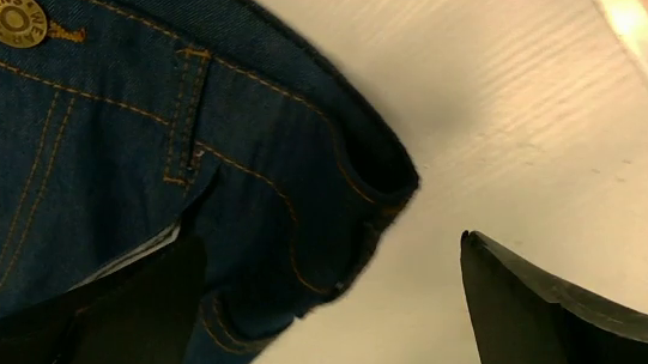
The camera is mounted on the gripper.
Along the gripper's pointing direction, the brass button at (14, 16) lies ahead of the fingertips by 2.9 in.
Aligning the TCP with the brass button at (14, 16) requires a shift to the left.
